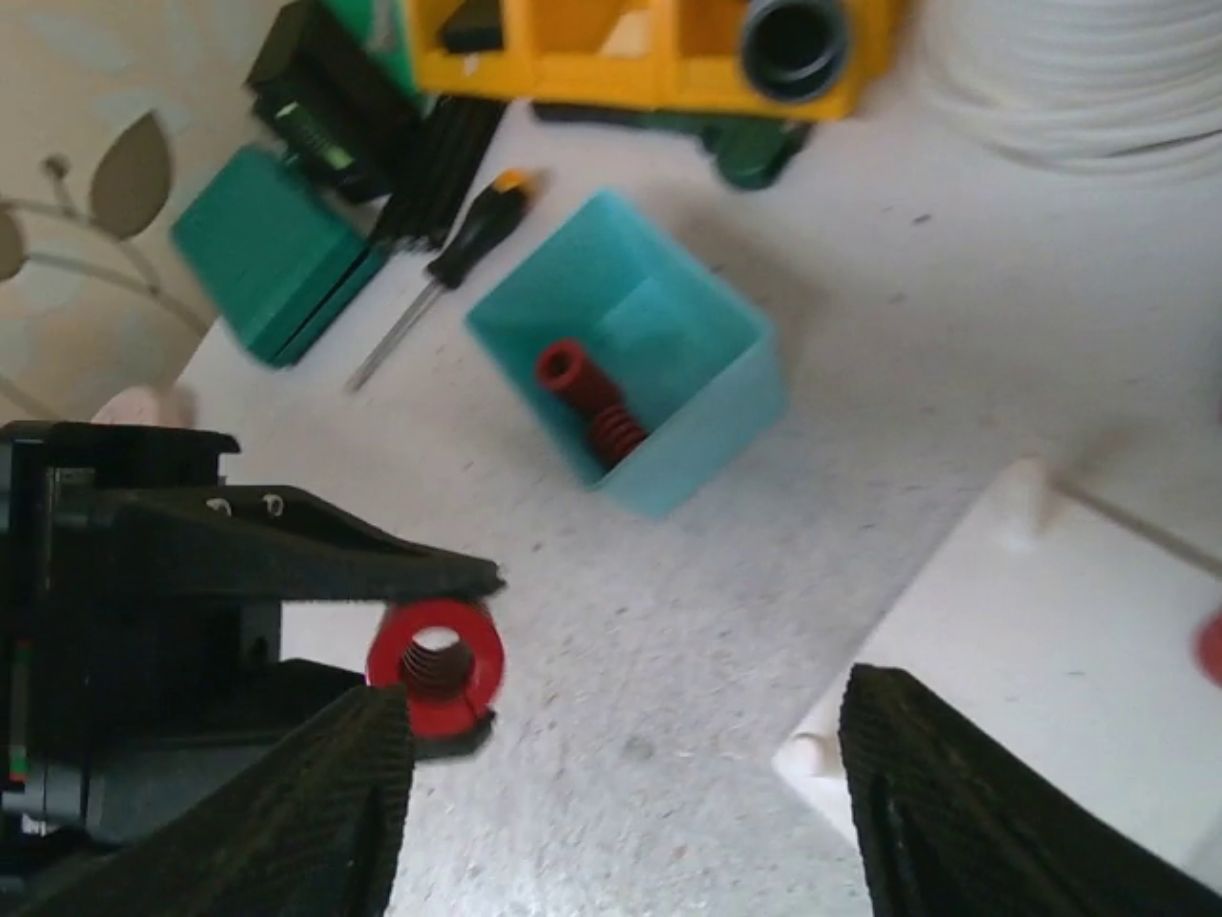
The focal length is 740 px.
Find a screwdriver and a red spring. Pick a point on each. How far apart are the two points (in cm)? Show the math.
Screwdriver: pixel (499, 211), depth ≈ 50.1 cm
Red spring: pixel (613, 434), depth ≈ 37.9 cm
Gap across the image ≈ 17.2 cm
Depth gap = 50.1 - 37.9 = 12.2 cm
Distance = √(gap across the image² + depth gap²) = √(17.2² + 12.2²) = 21.1 cm
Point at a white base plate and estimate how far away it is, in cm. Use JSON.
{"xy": [1051, 621], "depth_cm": 28.7}
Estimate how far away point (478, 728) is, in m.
0.179
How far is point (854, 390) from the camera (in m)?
0.365
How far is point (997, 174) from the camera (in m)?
0.375
